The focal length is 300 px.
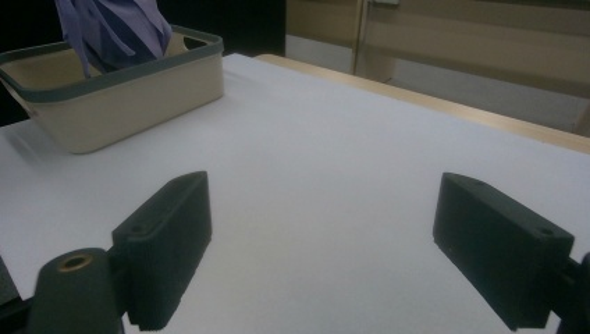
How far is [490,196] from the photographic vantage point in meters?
0.081

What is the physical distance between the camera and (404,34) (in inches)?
40.81

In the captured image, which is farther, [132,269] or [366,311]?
[366,311]

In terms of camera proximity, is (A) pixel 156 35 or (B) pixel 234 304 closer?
(B) pixel 234 304

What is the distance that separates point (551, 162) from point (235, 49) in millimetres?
831

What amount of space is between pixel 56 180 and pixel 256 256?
26.0cm

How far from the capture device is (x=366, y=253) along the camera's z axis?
25.9cm

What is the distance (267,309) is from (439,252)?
0.152 meters

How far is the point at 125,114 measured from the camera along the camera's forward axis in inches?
15.32

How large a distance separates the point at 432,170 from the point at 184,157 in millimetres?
296

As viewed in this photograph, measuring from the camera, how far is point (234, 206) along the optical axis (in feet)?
1.002

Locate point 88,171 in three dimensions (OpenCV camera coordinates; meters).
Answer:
(-0.242, 0.006, 0.352)

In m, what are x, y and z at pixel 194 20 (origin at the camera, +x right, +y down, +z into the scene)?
(-0.266, -0.389, 0.799)

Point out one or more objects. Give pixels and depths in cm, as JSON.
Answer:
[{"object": "cloth", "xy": [114, 27], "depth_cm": 37.8}, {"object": "basket", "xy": [132, 86], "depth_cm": 37.9}]

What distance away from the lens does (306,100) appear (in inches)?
19.47

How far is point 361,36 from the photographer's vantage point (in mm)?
1106

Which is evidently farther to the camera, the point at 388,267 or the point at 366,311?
the point at 388,267

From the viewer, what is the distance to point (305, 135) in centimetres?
41.1
